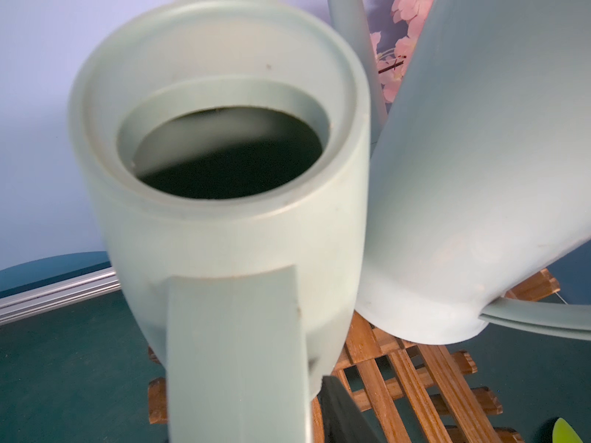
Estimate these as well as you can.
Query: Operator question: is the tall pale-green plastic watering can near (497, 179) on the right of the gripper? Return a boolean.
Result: True
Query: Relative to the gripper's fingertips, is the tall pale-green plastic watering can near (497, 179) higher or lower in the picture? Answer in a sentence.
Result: In the picture, the tall pale-green plastic watering can near (497, 179) appears higher than the gripper's fingertips.
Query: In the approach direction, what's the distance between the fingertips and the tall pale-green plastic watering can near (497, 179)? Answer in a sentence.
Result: The approach-axis offset between the TCP and the tall pale-green plastic watering can near (497, 179) is 2.3 centimeters.
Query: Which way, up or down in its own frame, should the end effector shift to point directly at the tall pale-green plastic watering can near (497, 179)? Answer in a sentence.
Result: In the tool frame, pointing straight at the tall pale-green plastic watering can near (497, 179) requires the gripper to move up.
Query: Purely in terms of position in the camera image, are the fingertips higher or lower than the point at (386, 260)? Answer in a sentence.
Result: In the camera image, the fingertips appear lower than the point at (386, 260).
